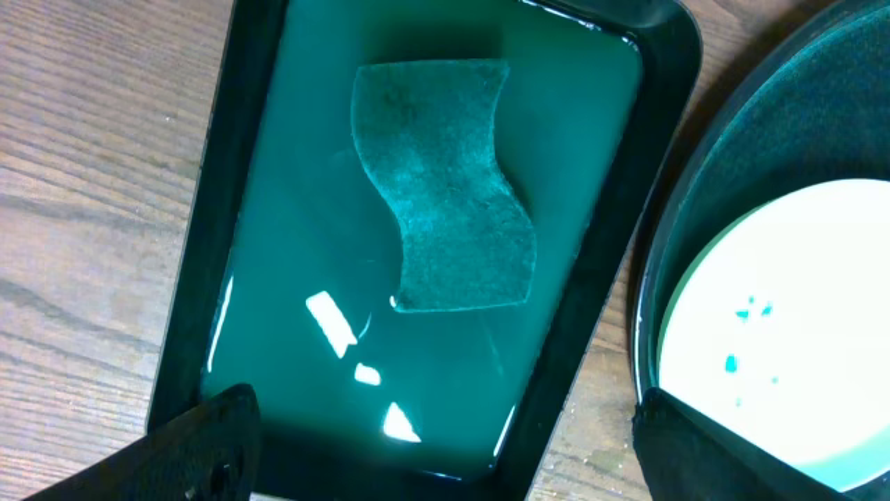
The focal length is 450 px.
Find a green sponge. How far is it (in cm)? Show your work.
Pixel: (424, 102)
Edges: (424, 62), (464, 309)
Size in the image = √((464 − 424)² + (309 − 62)²) = 250 px
Real size ≈ 11.6 cm
Distance from the camera = focal length × real size / size in the image = 450 × 11.6 / 250 = 20.9 cm
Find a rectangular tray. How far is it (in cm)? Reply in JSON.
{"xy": [310, 475], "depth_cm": 24.7}
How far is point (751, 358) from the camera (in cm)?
26.3
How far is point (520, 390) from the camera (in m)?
0.260
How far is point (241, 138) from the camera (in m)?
0.203
